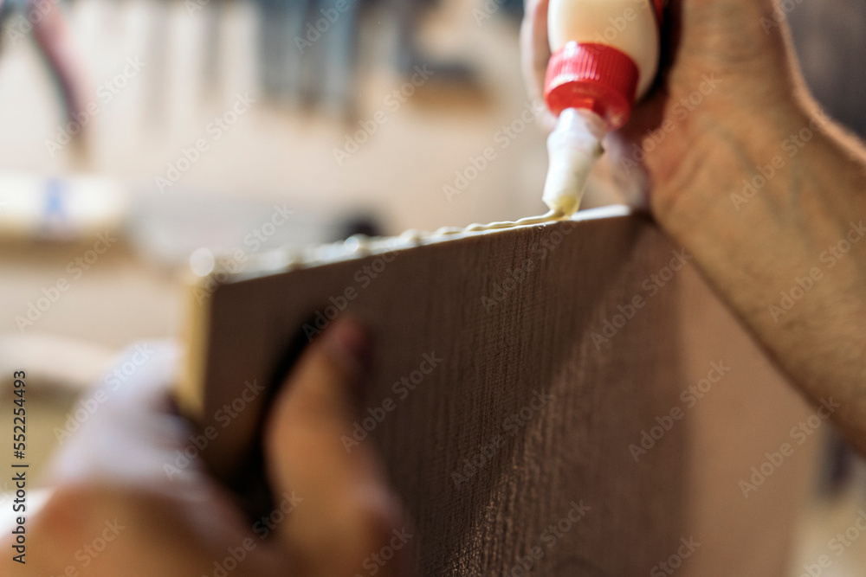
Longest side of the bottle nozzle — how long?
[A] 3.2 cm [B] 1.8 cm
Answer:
[A]
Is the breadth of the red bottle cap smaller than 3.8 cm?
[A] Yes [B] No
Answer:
[A]
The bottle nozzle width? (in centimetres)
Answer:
1.4 cm
